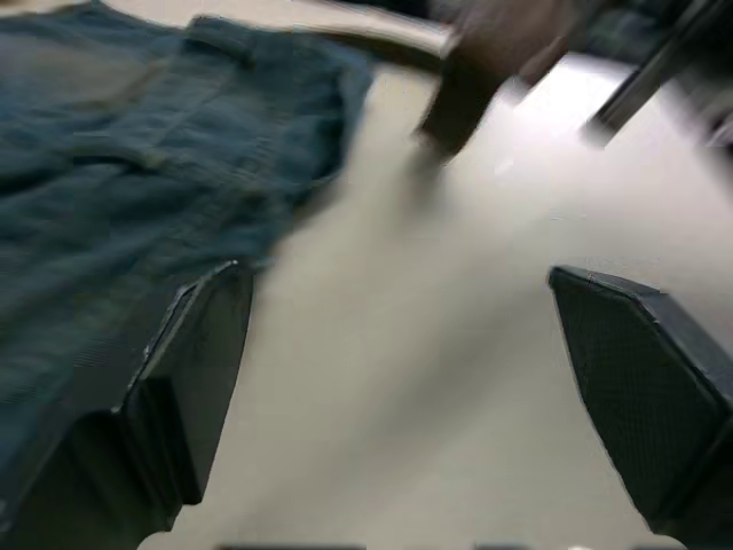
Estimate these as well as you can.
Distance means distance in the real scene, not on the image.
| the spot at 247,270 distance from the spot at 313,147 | 197 millimeters |
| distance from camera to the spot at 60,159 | 217 millimeters |
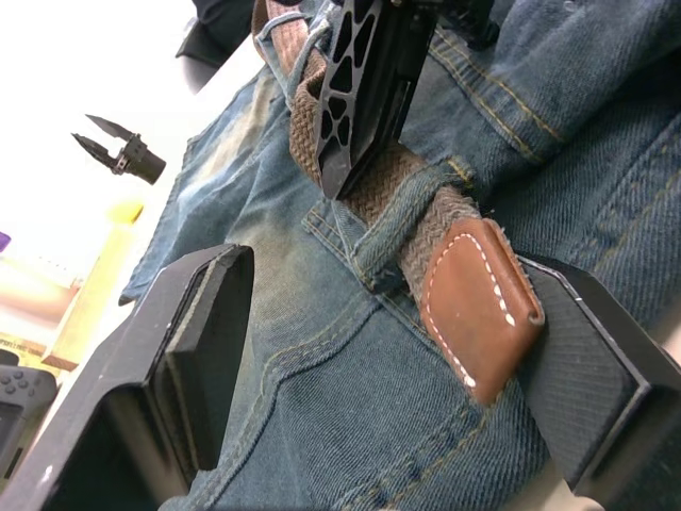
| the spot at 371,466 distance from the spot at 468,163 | 98 millimeters |
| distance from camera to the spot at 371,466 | 122 millimeters |
